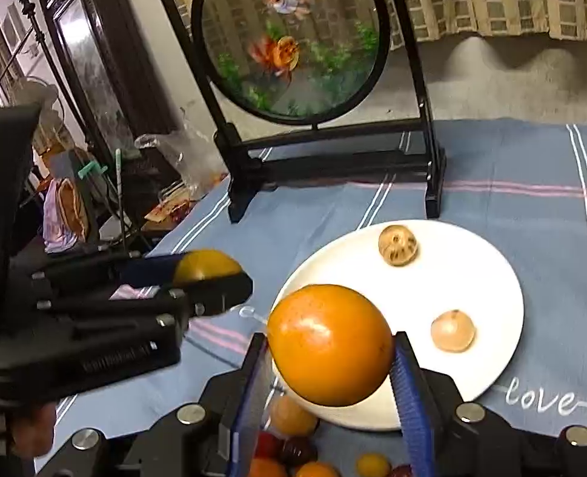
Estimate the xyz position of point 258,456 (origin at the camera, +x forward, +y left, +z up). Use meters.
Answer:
(0.282, 0.034, -0.188)

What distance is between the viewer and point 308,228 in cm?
54.1

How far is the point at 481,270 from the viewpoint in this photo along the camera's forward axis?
350 mm

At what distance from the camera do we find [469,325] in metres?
0.297

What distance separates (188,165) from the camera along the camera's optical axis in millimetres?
1300

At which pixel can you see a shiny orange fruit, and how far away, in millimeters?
(331, 343), 98 millimeters

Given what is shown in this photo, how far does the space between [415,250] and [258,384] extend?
35.3 cm

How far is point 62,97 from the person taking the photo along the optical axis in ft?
5.741

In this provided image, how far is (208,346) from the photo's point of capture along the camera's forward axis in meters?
0.435

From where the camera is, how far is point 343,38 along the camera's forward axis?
17.08 inches

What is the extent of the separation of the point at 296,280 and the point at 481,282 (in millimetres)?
205

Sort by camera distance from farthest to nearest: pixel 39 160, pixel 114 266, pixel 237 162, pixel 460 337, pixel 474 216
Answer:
1. pixel 39 160
2. pixel 237 162
3. pixel 474 216
4. pixel 460 337
5. pixel 114 266

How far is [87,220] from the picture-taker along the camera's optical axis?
1.875 meters

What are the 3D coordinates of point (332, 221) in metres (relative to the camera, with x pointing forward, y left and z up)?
(0.534, -0.056, 0.025)

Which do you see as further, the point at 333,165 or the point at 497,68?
the point at 497,68

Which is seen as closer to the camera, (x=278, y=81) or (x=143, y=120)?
(x=278, y=81)

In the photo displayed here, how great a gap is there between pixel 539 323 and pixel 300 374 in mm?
301

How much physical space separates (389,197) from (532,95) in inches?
28.99
